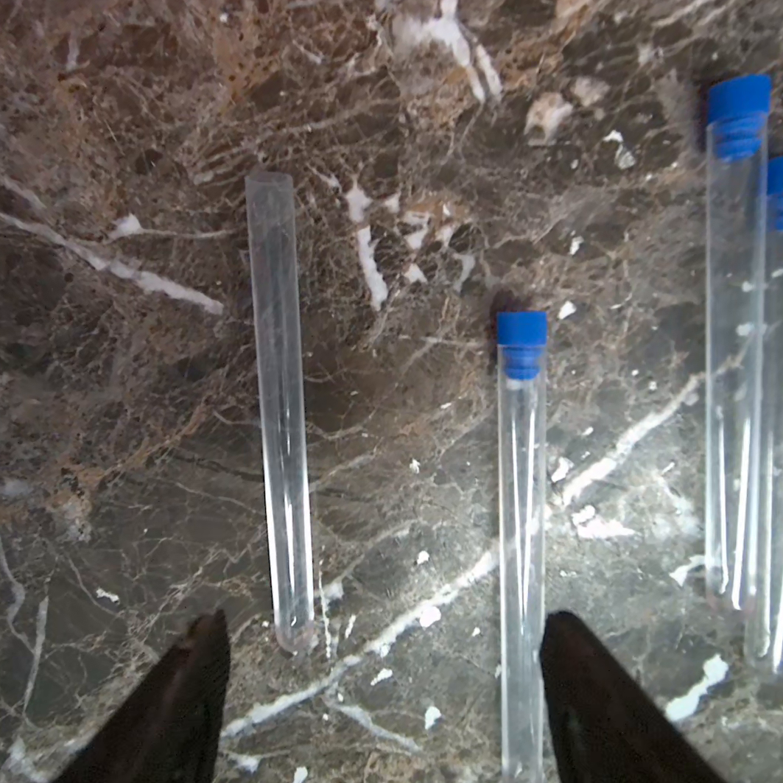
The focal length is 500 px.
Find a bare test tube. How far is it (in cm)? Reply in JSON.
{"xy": [283, 416], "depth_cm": 17.3}
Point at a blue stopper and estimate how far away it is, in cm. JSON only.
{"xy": [523, 342], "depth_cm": 15.5}
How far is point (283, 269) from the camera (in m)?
0.169
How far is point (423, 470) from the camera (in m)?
0.173
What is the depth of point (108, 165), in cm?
17.0
